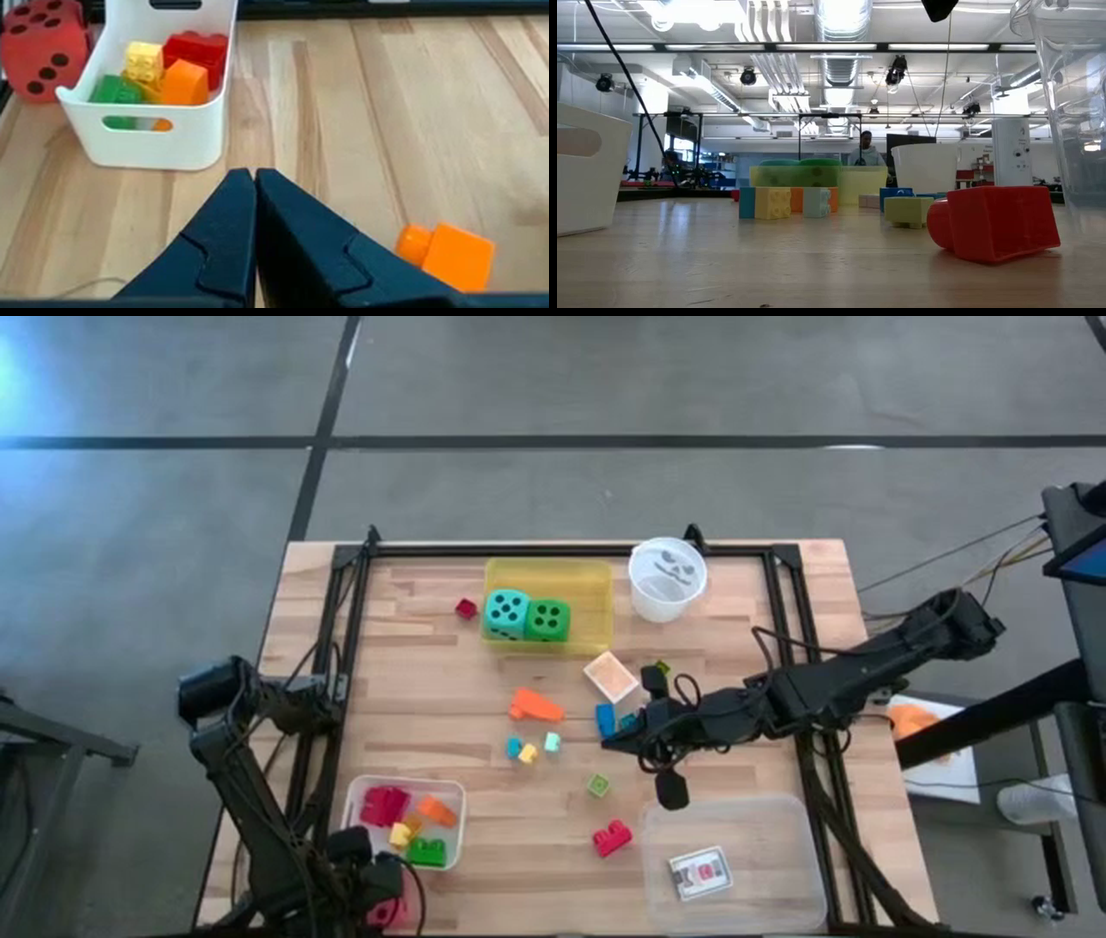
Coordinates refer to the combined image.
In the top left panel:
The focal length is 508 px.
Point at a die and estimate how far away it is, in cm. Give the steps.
Location: (42, 44)
Opposite edges: (0, 50), (89, 50)
Apparent size = 89 - 0 = 89 px
Actual size ≈ 8.5 cm
Depth = focal length · actual size / apparent size = 508 · 8.5 / 89 = 48.5 cm
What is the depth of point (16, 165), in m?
0.458
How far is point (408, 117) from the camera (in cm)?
48.0
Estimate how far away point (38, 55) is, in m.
0.472
